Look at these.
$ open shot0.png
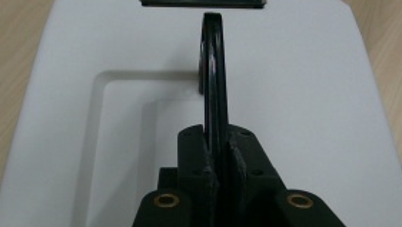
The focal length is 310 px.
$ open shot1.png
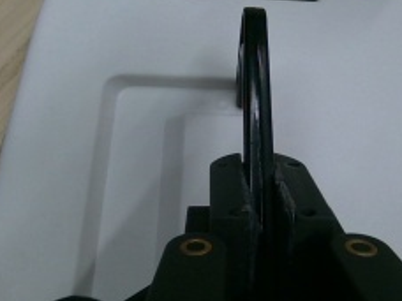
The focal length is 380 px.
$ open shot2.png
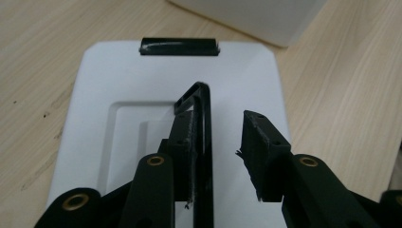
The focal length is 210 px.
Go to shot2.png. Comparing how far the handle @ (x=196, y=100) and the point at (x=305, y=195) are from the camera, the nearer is the point at (x=305, y=195).
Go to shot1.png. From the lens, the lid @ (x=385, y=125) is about 15.7 cm away.
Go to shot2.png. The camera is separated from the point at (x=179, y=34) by 22.3 cm.
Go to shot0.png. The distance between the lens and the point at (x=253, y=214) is 7.7 cm.
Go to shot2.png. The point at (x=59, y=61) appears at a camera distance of 20.9 cm.
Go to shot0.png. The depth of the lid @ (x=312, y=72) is 16.6 cm.
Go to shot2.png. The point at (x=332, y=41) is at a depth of 22.4 cm.
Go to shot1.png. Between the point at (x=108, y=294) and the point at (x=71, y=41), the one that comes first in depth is the point at (x=108, y=294).
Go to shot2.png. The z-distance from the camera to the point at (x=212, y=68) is 17.6 cm.
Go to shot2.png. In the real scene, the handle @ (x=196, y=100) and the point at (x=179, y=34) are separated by 14.0 cm, point to point.
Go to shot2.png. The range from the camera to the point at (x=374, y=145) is 18.6 cm.
